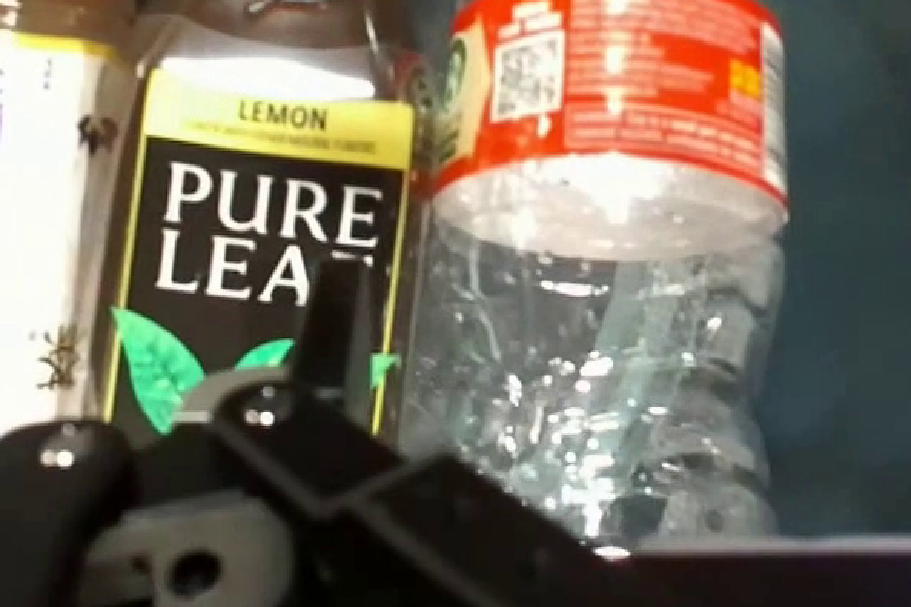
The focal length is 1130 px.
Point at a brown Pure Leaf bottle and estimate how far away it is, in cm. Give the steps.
Location: (277, 63)
Edge pixels: (139, 30), (410, 48)
Span in pixels = sqrt((410 - 139)**2 + (48 - 30)**2) = 272 px
Real span ~ 5.2 cm
Depth = focal length * real span / span in pixels = 1130 * 5.2 / 272 = 21.6 cm
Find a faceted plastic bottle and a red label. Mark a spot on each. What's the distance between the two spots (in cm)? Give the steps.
Faceted plastic bottle: at (598, 286), depth ~ 18.9 cm
Red label: at (619, 56), depth ~ 19.6 cm
Difference across the image ~ 4.0 cm
Depth difference = 19.6 - 18.9 = 0.7 cm
Straight-line distance = sqrt(difference across the image**2 + depth difference**2) = sqrt(4.0**2 + 0.7**2) = 4.1 cm
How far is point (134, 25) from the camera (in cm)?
22.1
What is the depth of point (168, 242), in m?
0.208
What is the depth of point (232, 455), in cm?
10.9
